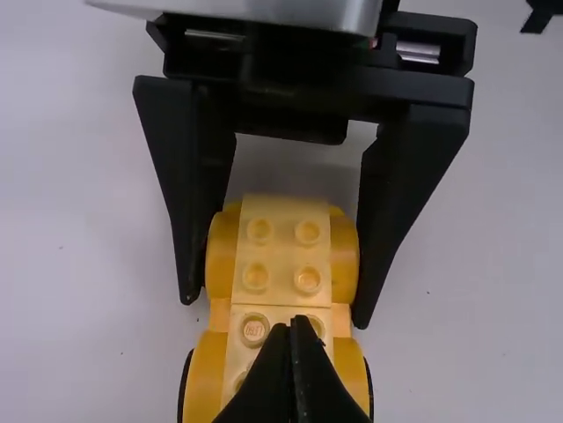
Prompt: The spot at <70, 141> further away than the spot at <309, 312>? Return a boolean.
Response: true

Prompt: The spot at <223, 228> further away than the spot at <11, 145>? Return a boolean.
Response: false

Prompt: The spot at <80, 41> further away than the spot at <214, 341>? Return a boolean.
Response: true

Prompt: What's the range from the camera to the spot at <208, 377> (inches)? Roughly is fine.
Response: roughly 4 inches

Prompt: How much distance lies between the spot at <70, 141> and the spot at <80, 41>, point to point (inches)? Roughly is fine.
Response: roughly 3 inches

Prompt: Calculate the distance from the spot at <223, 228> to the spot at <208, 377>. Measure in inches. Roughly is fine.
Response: roughly 2 inches

